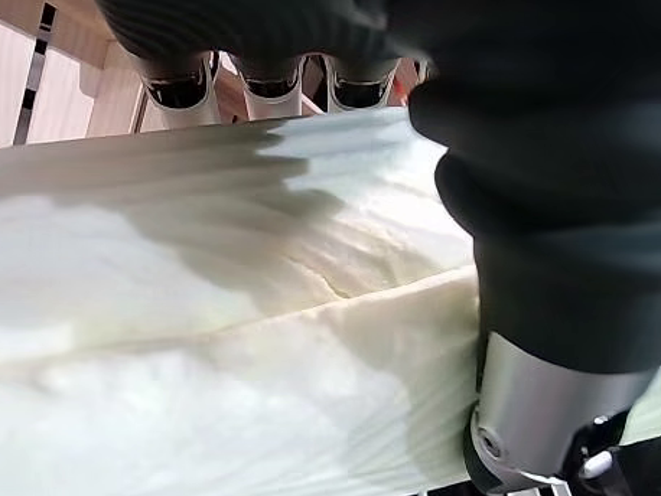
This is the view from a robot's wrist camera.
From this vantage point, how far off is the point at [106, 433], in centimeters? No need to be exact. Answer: 9
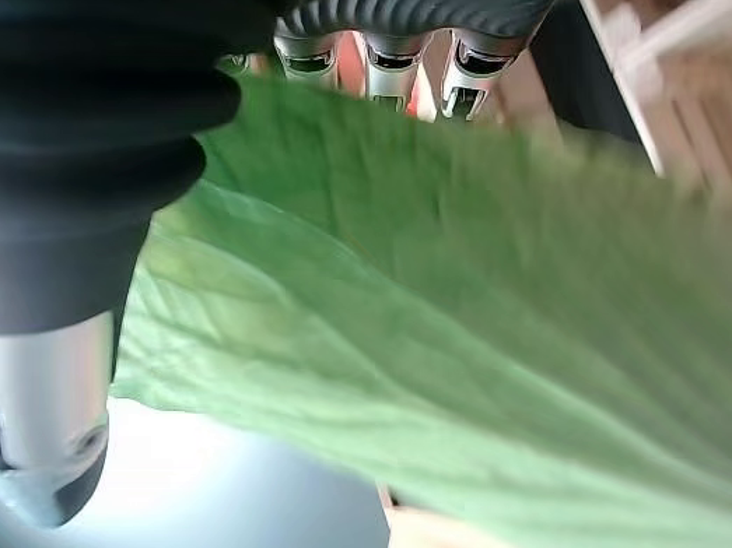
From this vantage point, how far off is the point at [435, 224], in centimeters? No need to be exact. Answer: 13
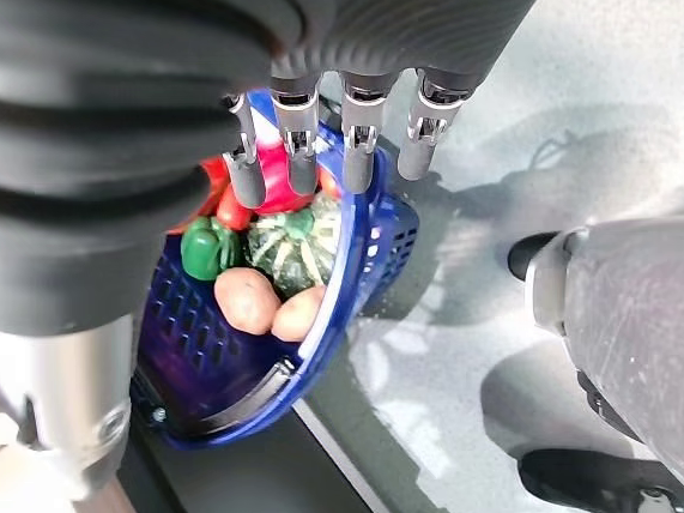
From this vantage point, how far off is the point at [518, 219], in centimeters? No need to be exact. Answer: 59
